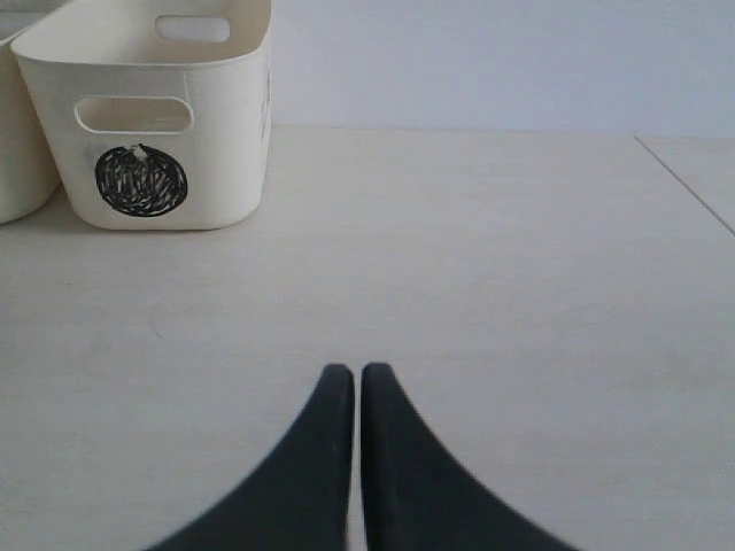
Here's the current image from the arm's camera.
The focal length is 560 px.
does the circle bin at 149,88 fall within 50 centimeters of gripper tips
Yes.
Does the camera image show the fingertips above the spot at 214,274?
No.
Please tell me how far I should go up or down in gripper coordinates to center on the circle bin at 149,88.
Up: 4.0 centimeters.
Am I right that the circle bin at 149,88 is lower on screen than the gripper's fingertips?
No.
